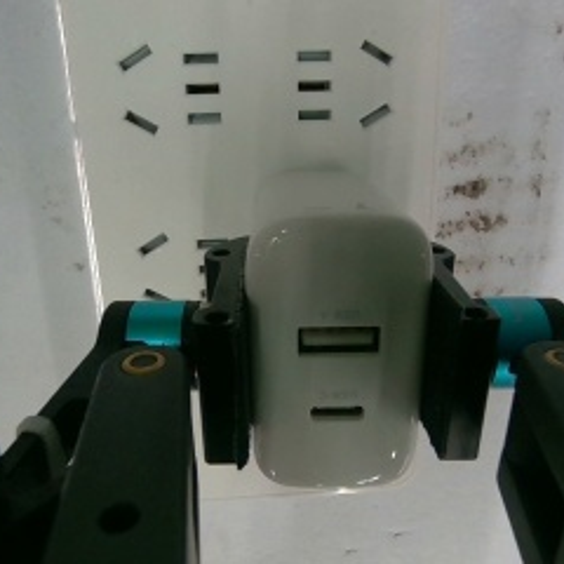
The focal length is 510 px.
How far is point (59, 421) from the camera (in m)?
0.072
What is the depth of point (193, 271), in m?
0.126
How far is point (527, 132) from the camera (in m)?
0.150
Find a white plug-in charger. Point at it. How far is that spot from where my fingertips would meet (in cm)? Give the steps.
Where the fingertips would meet: at (314, 311), depth ≈ 11.2 cm
White plug-in charger: at (339, 252), depth ≈ 8.5 cm
Ahead = object depth - fingertip depth = 8.5 - 11.2 = -2.7 cm
Right of the fingertips ≈ 0.2 cm
Down from the fingertips ≈ -1.1 cm
Total distance = sqrt(ahead^2 + right^2 + down^2) = sqrt((-2.7)^2 + 0.2^2 + (-1.1)^2) = 2.9 cm
